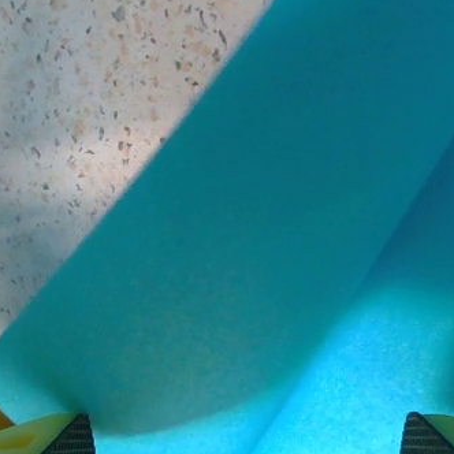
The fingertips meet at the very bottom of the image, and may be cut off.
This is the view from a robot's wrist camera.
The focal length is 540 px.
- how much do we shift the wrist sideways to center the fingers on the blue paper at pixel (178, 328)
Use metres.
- That's 0.013 metres to the left.
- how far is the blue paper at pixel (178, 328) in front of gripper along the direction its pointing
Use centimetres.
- The blue paper at pixel (178, 328): 1.5 centimetres.
